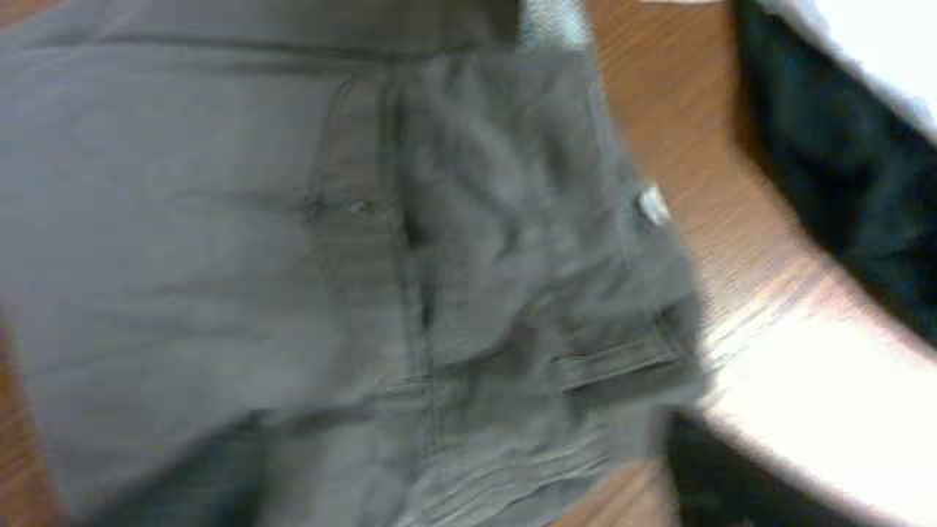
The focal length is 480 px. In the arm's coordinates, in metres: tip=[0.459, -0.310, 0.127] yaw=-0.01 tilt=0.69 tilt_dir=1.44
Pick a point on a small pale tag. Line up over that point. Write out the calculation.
Small pale tag: pixel (653, 205)
Where the gripper would land: (440, 400)
Error right in the picture ≈ 0.113 m
Error up in the picture ≈ 0.102 m
Picture right, in the arm's axes = (cos(yaw), sin(yaw)) = (cos(-0.01), sin(-0.01)) = (1.000, -0.010)
Picture up, in the arm's axes = (-sin(yaw), cos(yaw)) = (0.010, 1.000)
Move = error right × picture right + error up × picture up = 0.113 × (1.000, -0.010) + 0.102 × (0.010, 1.000) = (0.114, 0.101) m
New position = tip + move = (0.459, -0.310) + (0.114, 0.101) = (0.573, -0.209) m
Length of the move = √(0.114² + 0.101²) = 0.152 m
Already lined up (within 0.02 m)? 0.152 ≥ 0.02, so no
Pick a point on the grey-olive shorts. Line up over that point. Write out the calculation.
Grey-olive shorts: pixel (293, 264)
Where the gripper would land: (440, 400)
Error right in the picture ≈ -0.072 m
Error up in the picture ≈ 0.062 m
Picture right, in the arm's axes = (cos(yaw), sin(yaw)) = (cos(-0.01), sin(-0.01)) = (1.000, -0.010)
Picture up, in the arm's axes = (-sin(yaw), cos(yaw)) = (0.010, 1.000)
Move = error right × picture right + error up × picture up = -0.072 × (1.000, -0.010) + 0.062 × (0.010, 1.000) = (-0.071, 0.063) m
New position = tip + move = (0.459, -0.310) + (-0.071, 0.063) = (0.388, -0.247) m
Length of the move = √((-0.071)² + 0.063²) = 0.095 m
Already lined up (within 0.02 m)? 0.095 ≥ 0.02, so no
